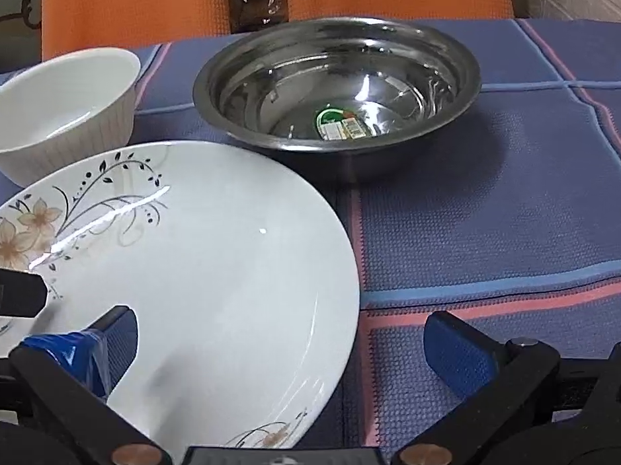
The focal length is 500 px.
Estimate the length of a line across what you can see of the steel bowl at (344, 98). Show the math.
Real size ≈ 13.1 cm
Opposite edges: (194, 100), (473, 100)
Size in pixels = 473 - 194 = 279 px
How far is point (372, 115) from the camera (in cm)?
26.9
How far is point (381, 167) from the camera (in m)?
0.217
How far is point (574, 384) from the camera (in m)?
0.078
